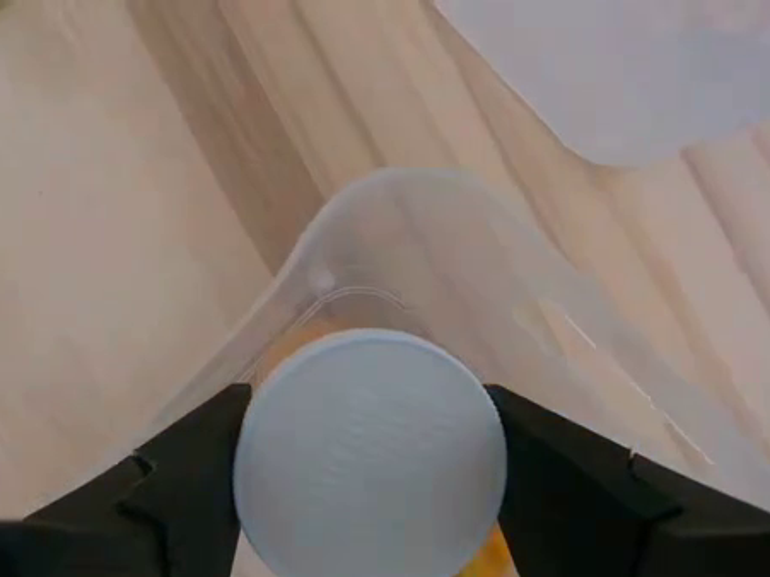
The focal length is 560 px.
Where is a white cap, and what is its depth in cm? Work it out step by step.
Pixel: (369, 453)
Opposite edges: (234, 468), (504, 468)
Apparent size = 504 − 234 = 270 px
True size ≈ 4.2 cm
Distance = focal length × true size / apparent size = 560 × 4.2 / 270 = 8.7 cm
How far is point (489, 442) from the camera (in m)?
0.087
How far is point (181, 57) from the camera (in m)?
0.183
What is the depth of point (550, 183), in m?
0.188
